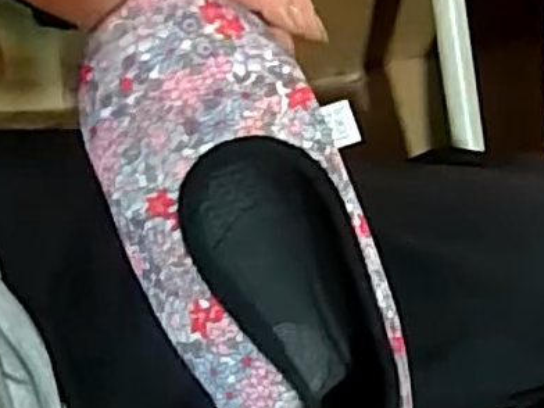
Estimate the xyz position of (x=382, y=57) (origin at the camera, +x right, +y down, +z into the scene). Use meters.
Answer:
(0.114, -0.150, 0.889)

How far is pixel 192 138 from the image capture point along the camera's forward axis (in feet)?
1.202

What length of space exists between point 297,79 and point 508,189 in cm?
11.8

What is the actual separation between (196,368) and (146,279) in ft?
0.143

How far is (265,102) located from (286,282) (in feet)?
0.262

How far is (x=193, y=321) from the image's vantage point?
0.371 m

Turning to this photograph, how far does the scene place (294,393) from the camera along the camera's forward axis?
0.362 metres

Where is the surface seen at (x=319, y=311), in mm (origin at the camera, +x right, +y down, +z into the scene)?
(22, 48, 389)

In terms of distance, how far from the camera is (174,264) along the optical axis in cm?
36.9

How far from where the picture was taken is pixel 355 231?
376 mm

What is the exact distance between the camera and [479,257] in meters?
0.398

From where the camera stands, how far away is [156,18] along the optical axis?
1.246 ft

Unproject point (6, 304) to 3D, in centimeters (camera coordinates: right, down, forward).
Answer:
(-12.3, 4.7, 42.1)

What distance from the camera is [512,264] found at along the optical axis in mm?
393

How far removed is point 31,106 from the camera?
1.947 feet

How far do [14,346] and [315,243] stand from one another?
0.485 ft
